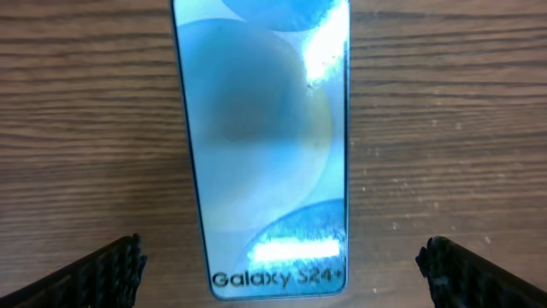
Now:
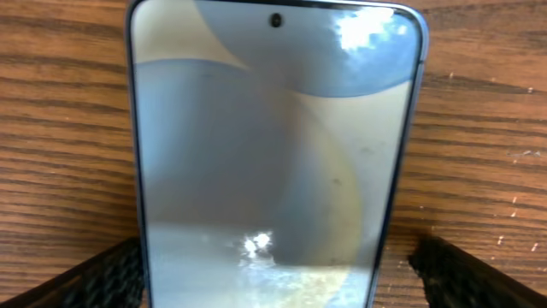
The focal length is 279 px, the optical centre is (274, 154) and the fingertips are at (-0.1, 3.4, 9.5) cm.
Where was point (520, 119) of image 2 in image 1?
[426, 34]
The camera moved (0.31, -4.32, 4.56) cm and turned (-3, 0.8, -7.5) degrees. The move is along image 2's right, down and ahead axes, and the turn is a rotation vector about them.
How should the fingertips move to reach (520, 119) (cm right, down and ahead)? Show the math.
Same point in image 1: (426, 34)
Lens distortion: small
Corrected for the turn = (426, 34) rotated by (3, -0.8, 7.5) degrees = (440, 39)
Disparity in x = 440 - 520 = -80 px
Pixels from centre = 440 - 274 = 166 px
Depth = (focal length * move right - pixels from centre * move ahead) / disparity = (279 * 0.31 - 166 * 4.56) / (-80) = (86.49 - 756.96) / (-80) = -670.47 / (-80) = 8.4 cm
Right of the camera = (x - centre x) * depth / focal length = (520 - 274) * 8.4 / 279 = 7.4 cm
Down from the camera = (y - centre y) * depth / focal length = (119 - 154) * 8.4 / 279 = -1.1 cm
Offset = (right, down, depth) - fingertips = (7.4, -1.1, 8.4) - (-0.1, 3.4, 9.5) = (7.5, -4.5, -1.1) cm
Would closing now pinch that exact spot? no
